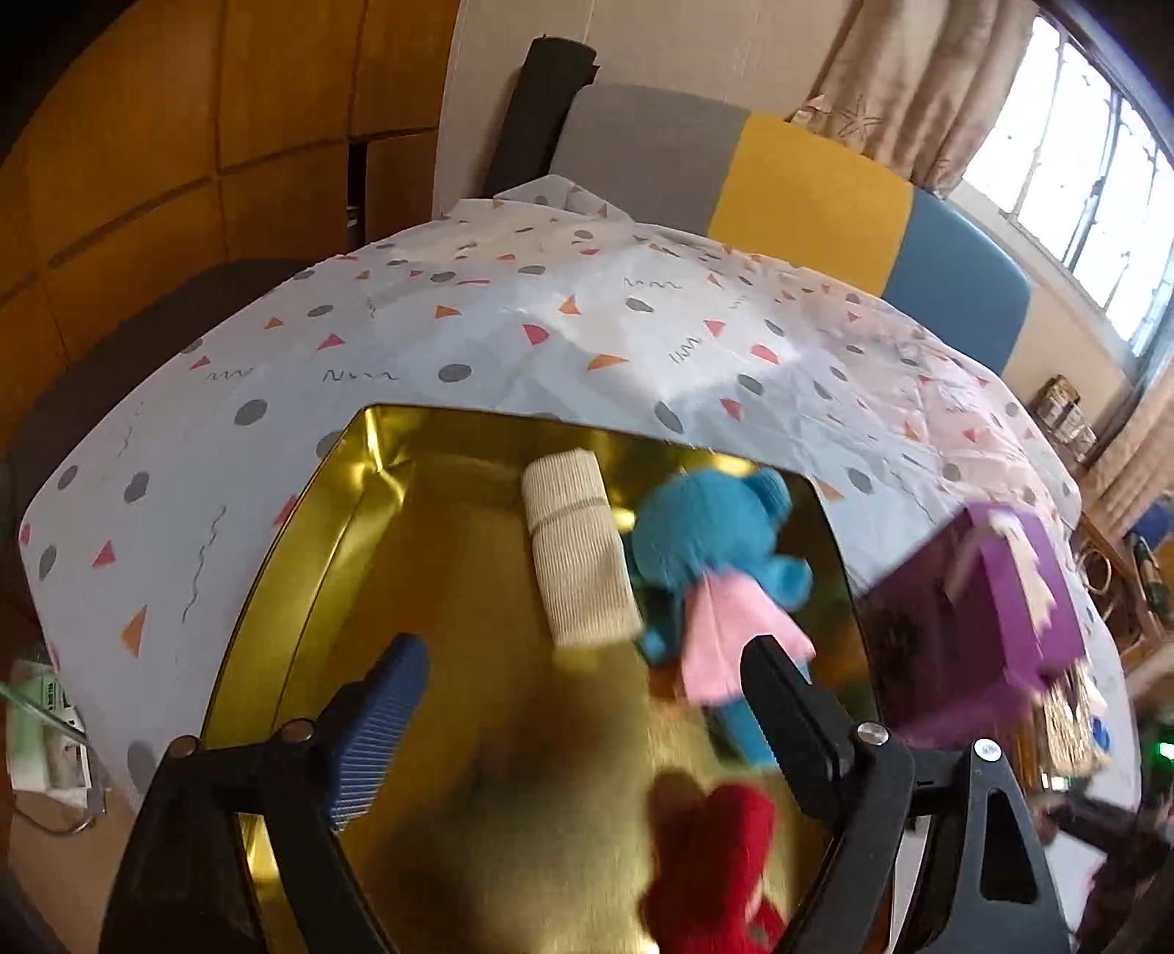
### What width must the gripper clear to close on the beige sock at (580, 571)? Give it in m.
Roughly 0.043 m.

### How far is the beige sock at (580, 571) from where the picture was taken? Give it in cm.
About 20.8 cm.

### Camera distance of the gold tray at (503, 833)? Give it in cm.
15.3 cm from the camera.

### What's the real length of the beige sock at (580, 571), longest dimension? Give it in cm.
Probably 10.2 cm.

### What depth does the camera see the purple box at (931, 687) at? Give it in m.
0.152 m, roughly.

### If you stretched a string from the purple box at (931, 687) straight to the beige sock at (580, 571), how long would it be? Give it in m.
Just about 0.182 m.

